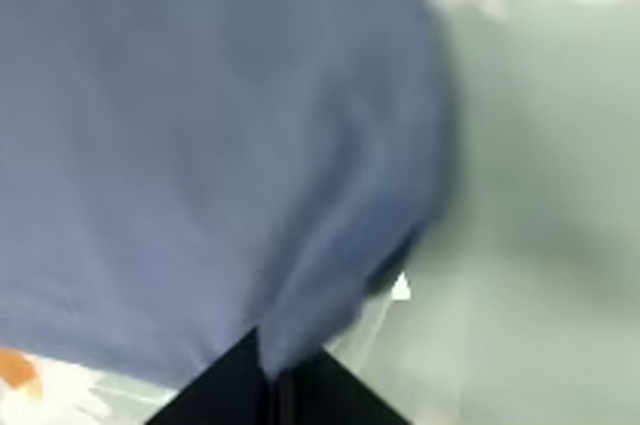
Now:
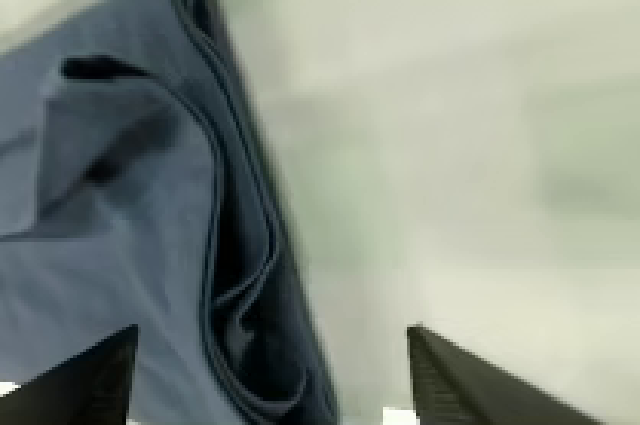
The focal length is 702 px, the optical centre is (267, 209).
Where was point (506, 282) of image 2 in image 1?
out of view
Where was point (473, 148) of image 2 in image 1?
out of view
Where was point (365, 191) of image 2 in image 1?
out of view
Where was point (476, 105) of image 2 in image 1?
out of view
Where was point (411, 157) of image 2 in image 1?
out of view
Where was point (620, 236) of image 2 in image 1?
out of view
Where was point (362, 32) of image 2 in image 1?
out of view
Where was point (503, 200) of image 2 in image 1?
out of view
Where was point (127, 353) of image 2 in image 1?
on the gripper
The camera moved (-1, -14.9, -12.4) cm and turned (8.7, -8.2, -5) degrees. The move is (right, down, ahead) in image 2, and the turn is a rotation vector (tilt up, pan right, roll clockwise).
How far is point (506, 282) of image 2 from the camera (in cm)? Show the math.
In image 1: out of view, so can't triangulate
Depth by eye ≈ 18.5 cm
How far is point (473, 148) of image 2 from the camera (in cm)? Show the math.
In image 1: out of view, so can't triangulate
Depth by eye ≈ 17.6 cm
